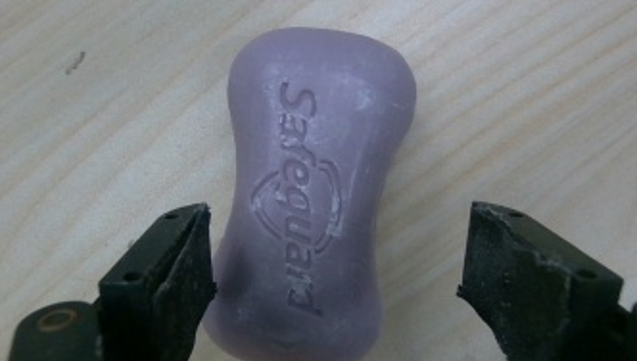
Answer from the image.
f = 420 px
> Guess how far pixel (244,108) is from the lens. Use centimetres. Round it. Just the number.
11
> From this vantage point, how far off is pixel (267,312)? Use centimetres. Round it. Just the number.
11
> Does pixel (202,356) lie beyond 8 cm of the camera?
Yes
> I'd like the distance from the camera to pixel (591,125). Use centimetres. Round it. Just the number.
14
